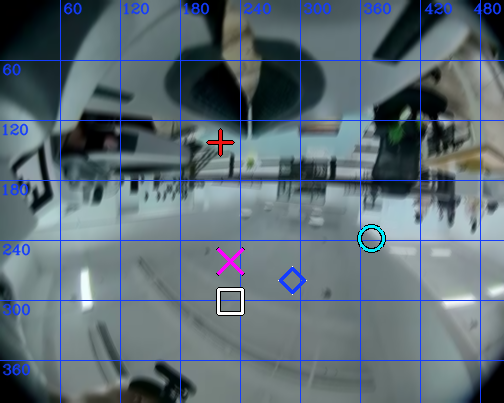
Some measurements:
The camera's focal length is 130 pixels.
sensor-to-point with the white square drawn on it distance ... 2.3 m
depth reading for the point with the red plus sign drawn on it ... 1.0 m
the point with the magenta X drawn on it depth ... 3.7 m
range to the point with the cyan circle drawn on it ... 2.7 m
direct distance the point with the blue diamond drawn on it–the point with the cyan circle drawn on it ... 2.4 m
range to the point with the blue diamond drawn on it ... 3.0 m
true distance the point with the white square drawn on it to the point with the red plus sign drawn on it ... 3.0 m
